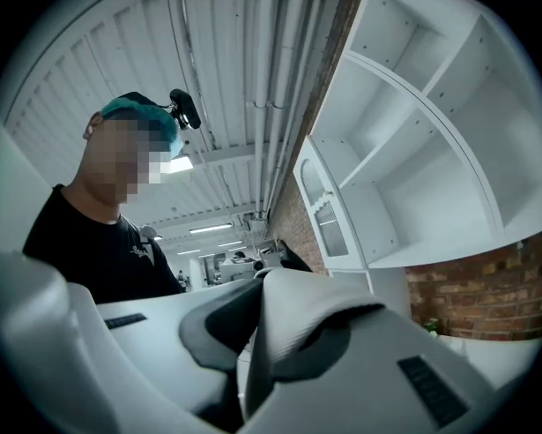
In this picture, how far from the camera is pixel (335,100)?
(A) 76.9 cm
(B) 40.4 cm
B
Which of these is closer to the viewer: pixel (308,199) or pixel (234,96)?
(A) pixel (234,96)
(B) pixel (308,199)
B
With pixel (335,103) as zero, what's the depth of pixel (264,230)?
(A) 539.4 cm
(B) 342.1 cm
B
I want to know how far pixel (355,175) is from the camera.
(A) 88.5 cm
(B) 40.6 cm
B
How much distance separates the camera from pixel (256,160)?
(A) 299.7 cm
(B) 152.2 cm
B
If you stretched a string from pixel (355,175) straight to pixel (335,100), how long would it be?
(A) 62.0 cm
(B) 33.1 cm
B
